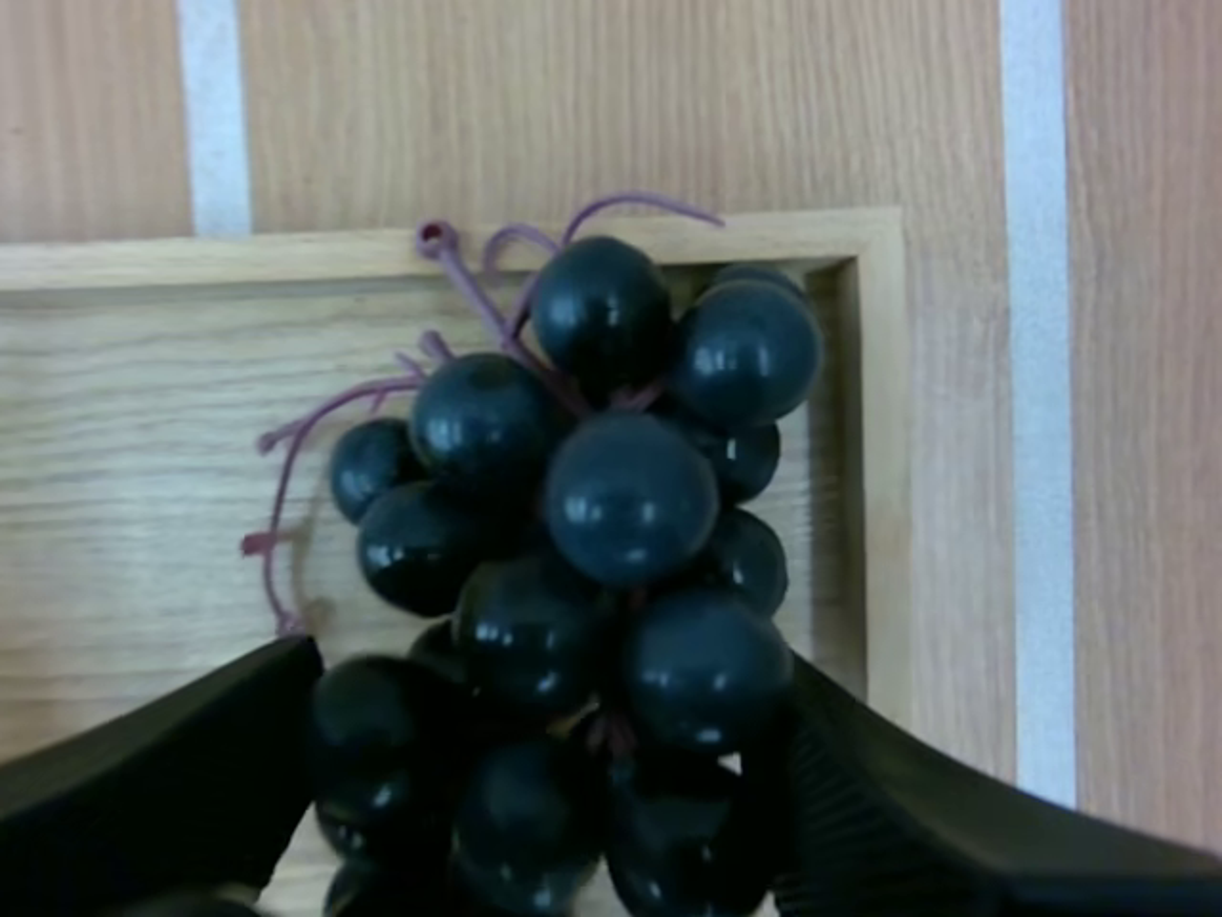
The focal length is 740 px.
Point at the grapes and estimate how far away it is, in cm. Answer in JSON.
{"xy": [590, 495], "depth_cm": 8.0}
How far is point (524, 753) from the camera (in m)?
0.091
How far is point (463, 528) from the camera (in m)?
0.103
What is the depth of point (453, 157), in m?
0.147
